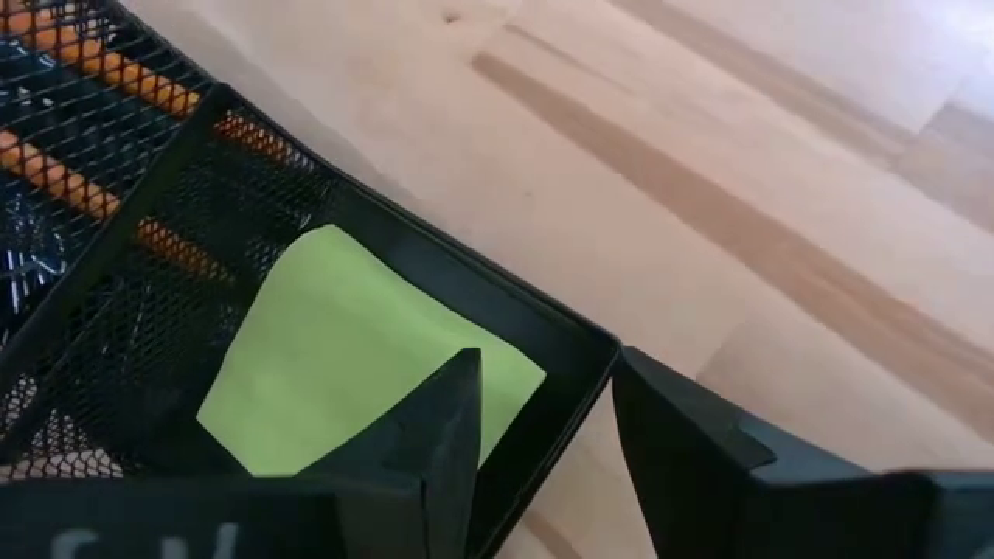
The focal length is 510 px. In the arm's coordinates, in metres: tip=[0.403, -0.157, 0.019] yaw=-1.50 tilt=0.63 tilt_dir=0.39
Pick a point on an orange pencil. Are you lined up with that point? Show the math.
Orange pencil: pixel (93, 64)
Where the gripper would land if lowered straight down: (565, 373)
Error right in the picture ≈ -0.133 m
Error up in the picture ≈ 0.089 m
Picture right, in the arm's axes = (cos(yaw), sin(yaw)) = (cos(-1.50), sin(-1.50)) = (0.071, -0.997)
Picture up, in the arm's axes = (-sin(yaw), cos(yaw)) = (0.997, 0.071)
Move = error right · picture right + error up · picture up = -0.133 · (0.071, -0.997) + 0.089 · (0.997, 0.071) = (0.079, 0.139) m
New position = tip + move = (0.403, -0.157) + (0.079, 0.139) = (0.482, -0.018) m
Distance to move = √(0.079² + 0.139²) = 0.160 m
Lined up (within 0.02 m)? 0.160 ≥ 0.02, so no
